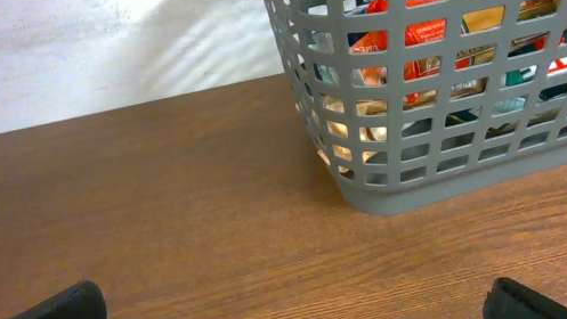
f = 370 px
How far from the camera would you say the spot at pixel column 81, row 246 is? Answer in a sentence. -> The spot at pixel column 81, row 246 is at a depth of 14.5 in.
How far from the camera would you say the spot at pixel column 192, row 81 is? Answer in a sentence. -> The spot at pixel column 192, row 81 is at a depth of 24.0 in.
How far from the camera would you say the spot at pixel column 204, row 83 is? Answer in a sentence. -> The spot at pixel column 204, row 83 is at a depth of 24.2 in.
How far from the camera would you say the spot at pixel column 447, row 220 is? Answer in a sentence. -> The spot at pixel column 447, row 220 is at a depth of 12.1 in.
